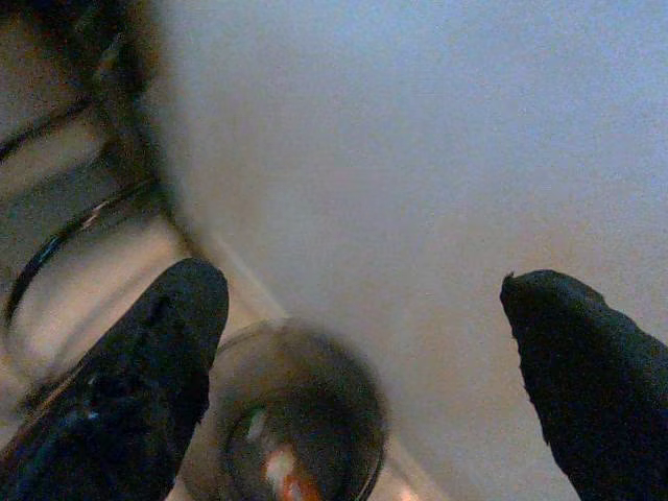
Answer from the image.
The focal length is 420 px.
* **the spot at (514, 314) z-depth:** 9.8 cm
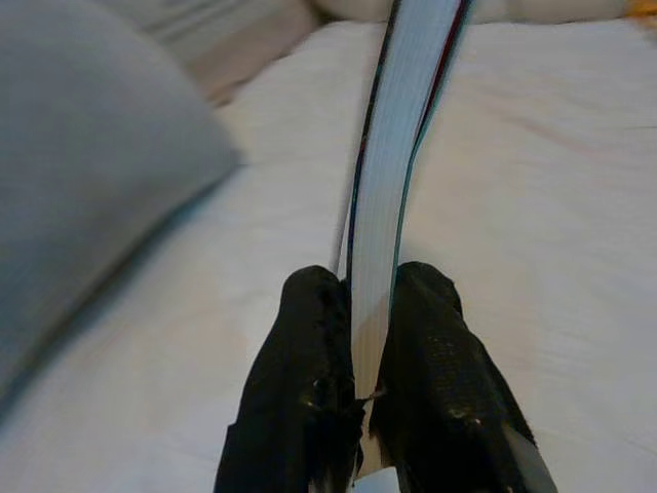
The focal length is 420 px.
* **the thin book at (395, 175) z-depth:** 6.7 cm
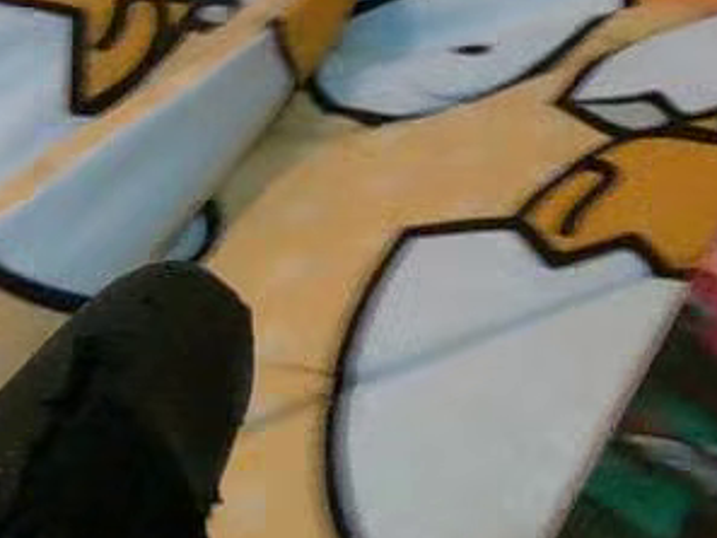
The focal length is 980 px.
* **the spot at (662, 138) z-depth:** 28.1 cm
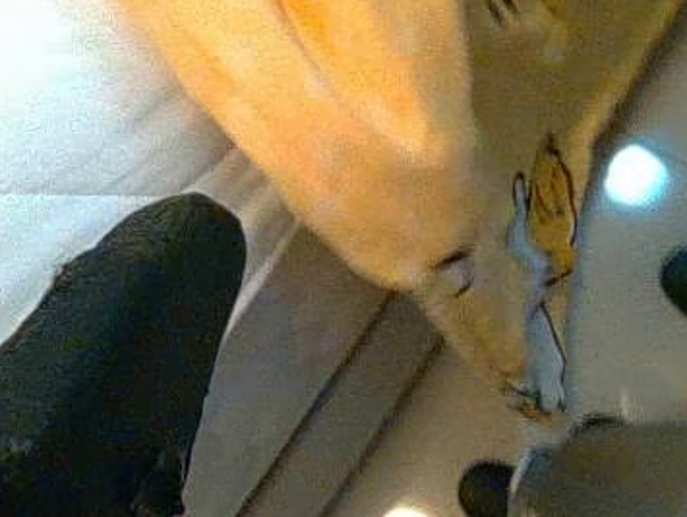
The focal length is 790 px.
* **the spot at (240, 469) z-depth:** 50.8 cm
